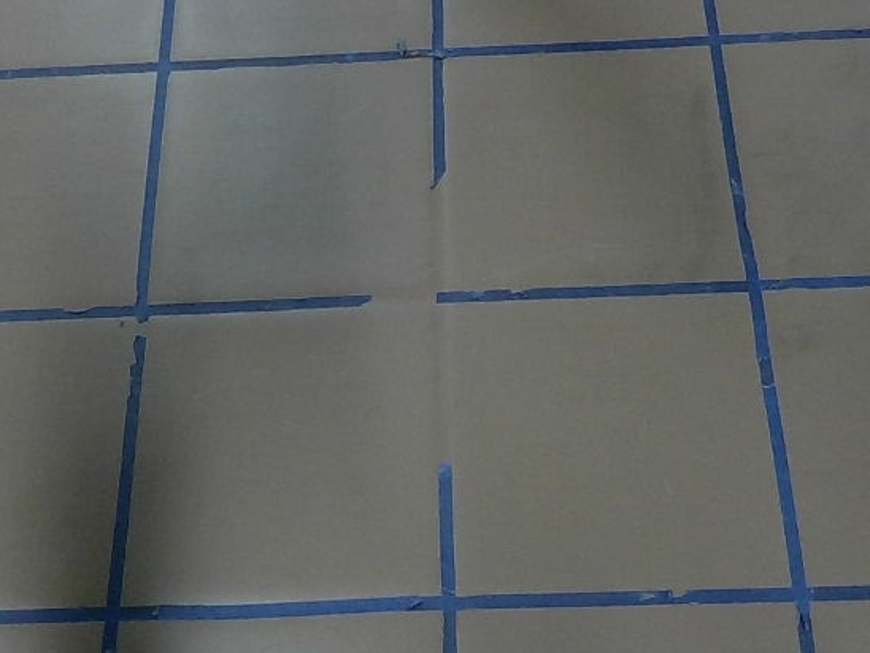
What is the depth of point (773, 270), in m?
0.875
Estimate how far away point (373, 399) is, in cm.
85.3
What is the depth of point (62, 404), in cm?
86.8
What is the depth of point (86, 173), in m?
0.951
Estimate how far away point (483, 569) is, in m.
0.794
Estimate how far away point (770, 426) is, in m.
0.828
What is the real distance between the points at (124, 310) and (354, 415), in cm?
21.2
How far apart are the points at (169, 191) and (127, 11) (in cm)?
20.1
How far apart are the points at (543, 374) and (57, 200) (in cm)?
43.5
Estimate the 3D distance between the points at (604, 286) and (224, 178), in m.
0.331
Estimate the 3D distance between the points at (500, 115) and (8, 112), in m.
0.436
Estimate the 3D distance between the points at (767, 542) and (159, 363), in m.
0.477
